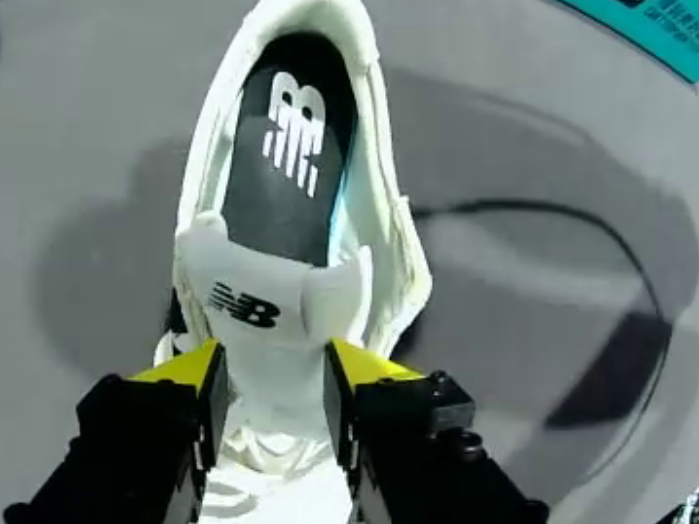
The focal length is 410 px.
The raised tongue at pixel (263,310) appears at a camera distance of 0.121 meters.
Between the spot at (106,76) and the spot at (489,135), the one closer to the camera is the spot at (106,76).
Relative to the camera, the spot at (67,119) sits at a depth of 0.195 meters.
Depth-wise, of the spot at (548,423) and the spot at (306,341), the nearer is the spot at (306,341).
Taking depth into account, the spot at (548,423) and the raised tongue at pixel (263,310) are 0.276 meters apart.
Measured from the camera, the spot at (63,78) is 0.193 meters away.
